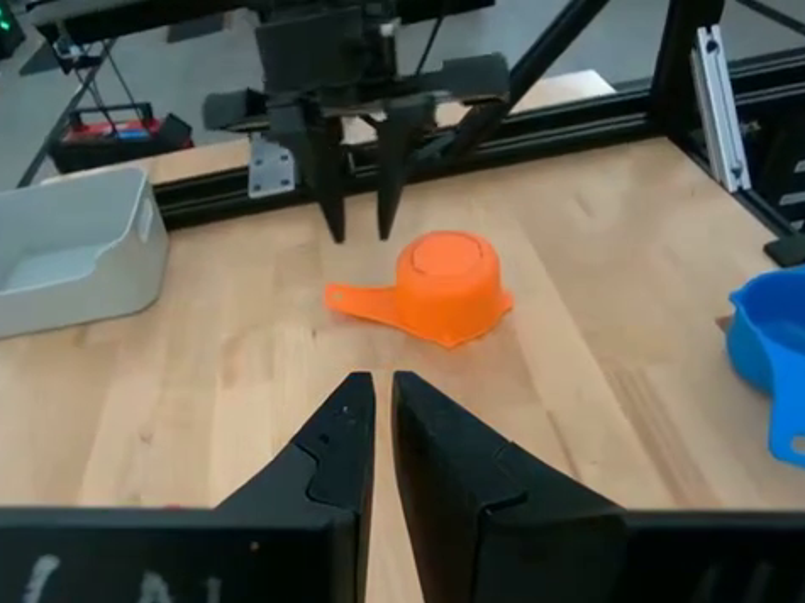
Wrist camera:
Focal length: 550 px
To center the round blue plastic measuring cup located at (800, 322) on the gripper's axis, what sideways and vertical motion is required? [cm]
30 centimetres to the right, then 8 centimetres down
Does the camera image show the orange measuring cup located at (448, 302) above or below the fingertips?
Above
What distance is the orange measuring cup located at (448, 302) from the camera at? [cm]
Approximately 40 centimetres
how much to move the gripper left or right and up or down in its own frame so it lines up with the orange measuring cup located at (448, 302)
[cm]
7 centimetres to the right, then 8 centimetres down
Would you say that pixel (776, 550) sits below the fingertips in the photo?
Yes
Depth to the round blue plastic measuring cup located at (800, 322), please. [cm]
Approximately 36 centimetres
